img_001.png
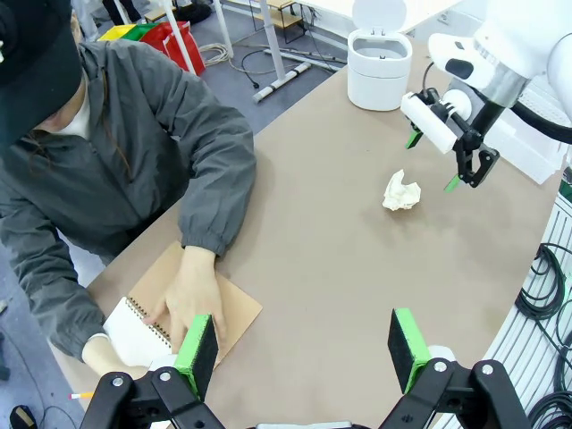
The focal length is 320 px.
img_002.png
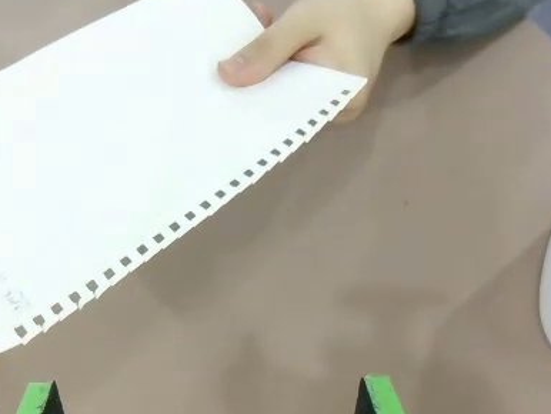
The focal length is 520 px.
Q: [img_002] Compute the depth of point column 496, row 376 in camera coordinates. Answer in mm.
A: approximately 343 mm
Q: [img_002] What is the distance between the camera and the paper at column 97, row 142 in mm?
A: approximately 232 mm
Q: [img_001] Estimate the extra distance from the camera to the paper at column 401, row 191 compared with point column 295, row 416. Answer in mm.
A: approximately 131 mm
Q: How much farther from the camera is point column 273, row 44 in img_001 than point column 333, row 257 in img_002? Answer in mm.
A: 1460 mm
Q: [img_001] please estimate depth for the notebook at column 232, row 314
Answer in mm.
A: approximately 492 mm
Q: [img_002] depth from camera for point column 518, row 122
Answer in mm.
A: approximately 386 mm
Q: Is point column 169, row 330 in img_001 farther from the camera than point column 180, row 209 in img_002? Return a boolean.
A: true
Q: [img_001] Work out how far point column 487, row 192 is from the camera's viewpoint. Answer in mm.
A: approximately 538 mm
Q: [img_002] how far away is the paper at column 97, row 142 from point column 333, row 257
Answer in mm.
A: approximately 207 mm
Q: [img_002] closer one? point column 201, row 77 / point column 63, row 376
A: point column 201, row 77
